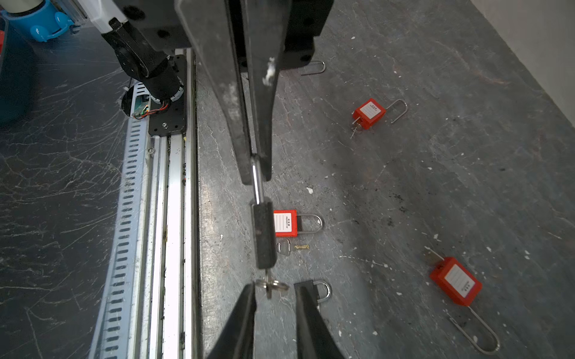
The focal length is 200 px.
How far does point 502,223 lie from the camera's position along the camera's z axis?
1.052 ft

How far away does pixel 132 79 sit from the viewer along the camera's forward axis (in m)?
0.451

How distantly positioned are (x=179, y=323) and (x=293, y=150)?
0.311 meters

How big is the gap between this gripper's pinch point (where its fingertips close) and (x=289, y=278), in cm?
22.8

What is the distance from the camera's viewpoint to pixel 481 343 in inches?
10.58

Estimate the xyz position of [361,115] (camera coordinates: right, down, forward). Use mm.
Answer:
(160, -111, 376)

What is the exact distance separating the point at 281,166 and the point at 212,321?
0.247 meters

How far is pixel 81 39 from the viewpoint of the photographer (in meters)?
0.506

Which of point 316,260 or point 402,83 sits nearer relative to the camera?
point 316,260

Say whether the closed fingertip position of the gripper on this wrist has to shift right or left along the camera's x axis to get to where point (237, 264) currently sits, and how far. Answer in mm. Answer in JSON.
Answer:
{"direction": "left", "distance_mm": 58}

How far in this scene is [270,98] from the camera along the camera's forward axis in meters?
0.095

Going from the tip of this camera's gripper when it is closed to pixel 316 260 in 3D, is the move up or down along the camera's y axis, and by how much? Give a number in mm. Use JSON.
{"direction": "down", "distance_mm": 66}

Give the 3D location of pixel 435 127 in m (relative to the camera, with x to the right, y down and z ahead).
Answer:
(0.307, -0.093, 0.385)

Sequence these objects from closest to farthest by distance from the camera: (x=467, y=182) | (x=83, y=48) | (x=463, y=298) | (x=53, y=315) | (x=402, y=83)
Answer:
(x=463, y=298) < (x=53, y=315) < (x=467, y=182) < (x=402, y=83) < (x=83, y=48)

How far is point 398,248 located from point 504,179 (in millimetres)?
227

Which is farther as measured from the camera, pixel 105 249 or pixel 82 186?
pixel 82 186

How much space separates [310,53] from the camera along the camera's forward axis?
135 mm

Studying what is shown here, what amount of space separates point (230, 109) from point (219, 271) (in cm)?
27.7

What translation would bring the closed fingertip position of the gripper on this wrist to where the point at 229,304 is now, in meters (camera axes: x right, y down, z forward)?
(-0.064, 0.119, 0.200)

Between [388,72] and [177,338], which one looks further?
[388,72]

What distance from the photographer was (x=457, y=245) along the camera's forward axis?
31.2 cm

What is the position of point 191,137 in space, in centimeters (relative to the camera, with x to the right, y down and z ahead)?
(-16.4, -7.8, 39.7)

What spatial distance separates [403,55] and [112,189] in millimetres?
650

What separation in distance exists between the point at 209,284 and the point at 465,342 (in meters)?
0.360

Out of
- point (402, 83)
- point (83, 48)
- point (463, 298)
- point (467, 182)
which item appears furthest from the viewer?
point (83, 48)

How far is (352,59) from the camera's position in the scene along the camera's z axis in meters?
0.455

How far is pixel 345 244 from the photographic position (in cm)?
31.7
